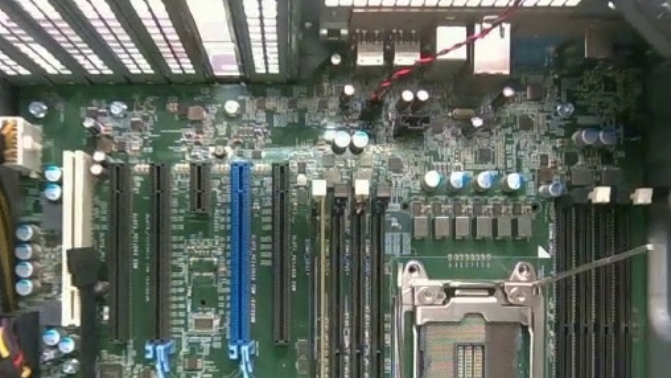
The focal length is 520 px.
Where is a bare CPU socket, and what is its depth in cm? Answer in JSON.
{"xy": [468, 361], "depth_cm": 26.2}
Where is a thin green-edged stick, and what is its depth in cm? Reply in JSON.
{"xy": [324, 333], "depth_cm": 26.3}
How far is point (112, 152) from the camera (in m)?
0.268
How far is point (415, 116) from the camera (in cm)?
25.4
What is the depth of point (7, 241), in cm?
25.7
